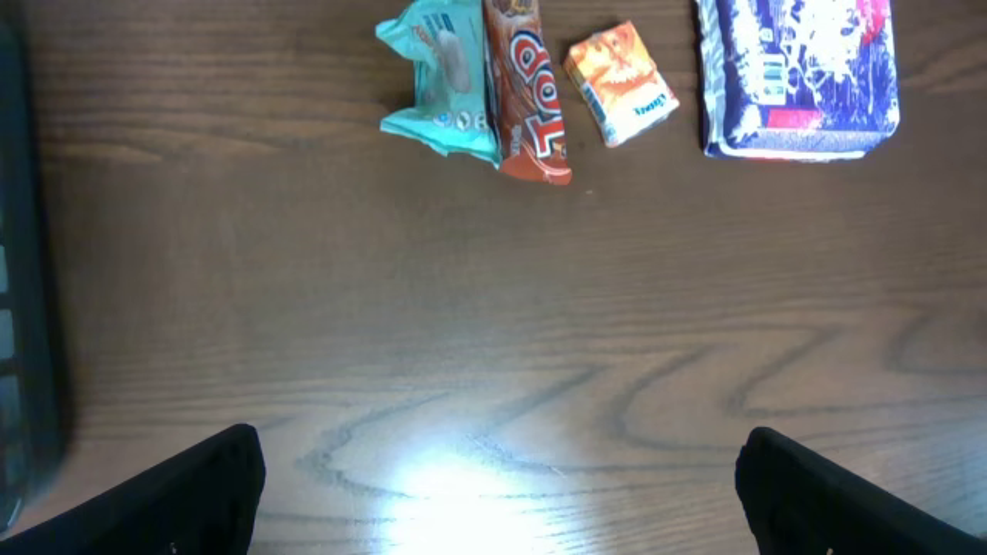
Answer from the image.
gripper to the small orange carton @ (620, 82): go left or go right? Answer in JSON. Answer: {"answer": "right"}
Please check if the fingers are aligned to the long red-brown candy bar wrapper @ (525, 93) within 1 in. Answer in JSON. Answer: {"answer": false}
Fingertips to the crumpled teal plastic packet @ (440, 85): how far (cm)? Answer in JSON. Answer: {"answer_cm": 27.6}
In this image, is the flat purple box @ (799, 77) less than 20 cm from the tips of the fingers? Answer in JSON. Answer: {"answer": false}
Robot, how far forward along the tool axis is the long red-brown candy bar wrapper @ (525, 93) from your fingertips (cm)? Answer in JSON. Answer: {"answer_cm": 27.9}
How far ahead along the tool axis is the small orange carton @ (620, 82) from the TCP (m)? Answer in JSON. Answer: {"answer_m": 0.295}
